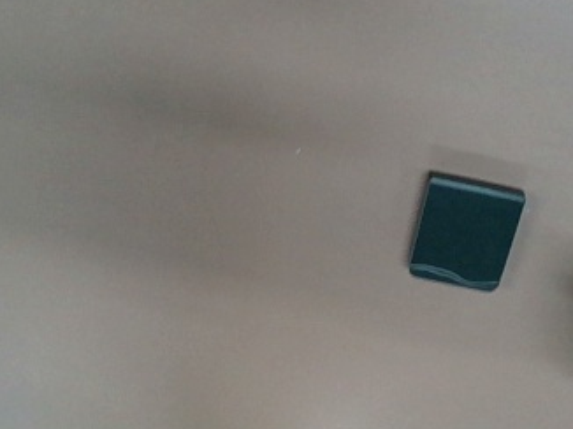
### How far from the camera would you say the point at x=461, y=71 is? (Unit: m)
Close to 0.461 meters.

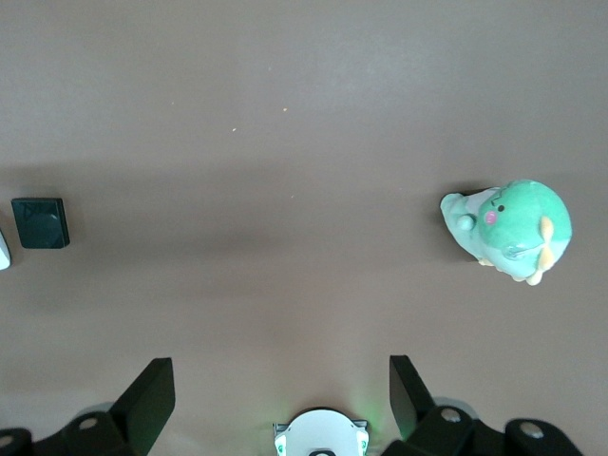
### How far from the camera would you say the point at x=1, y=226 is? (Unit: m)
Close to 0.607 meters.

